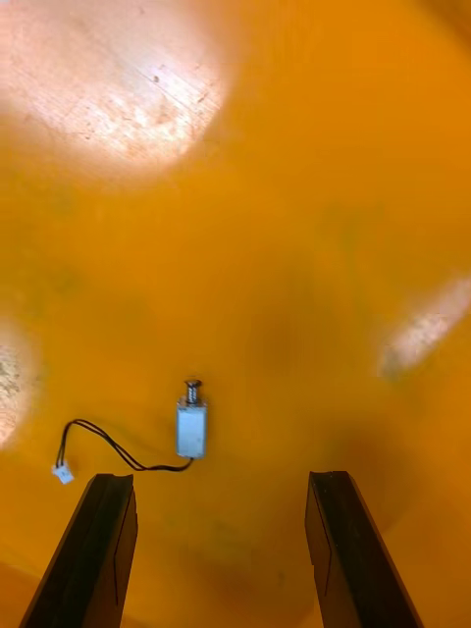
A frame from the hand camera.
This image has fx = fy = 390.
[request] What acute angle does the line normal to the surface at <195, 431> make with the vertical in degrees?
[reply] around 2 deg
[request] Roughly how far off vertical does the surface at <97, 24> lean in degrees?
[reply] around 90 deg
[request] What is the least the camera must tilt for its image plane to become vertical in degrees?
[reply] around 72 deg
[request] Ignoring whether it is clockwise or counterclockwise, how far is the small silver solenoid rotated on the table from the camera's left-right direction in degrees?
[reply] around 88 deg
